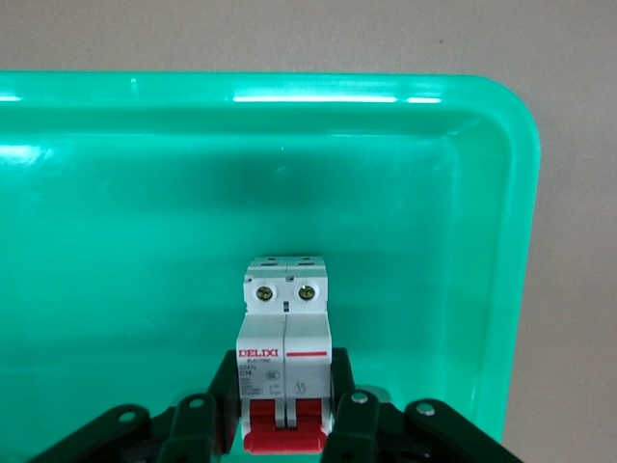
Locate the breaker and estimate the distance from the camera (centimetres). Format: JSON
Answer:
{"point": [285, 372], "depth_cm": 14.2}
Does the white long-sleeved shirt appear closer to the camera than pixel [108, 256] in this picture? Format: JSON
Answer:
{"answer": null}
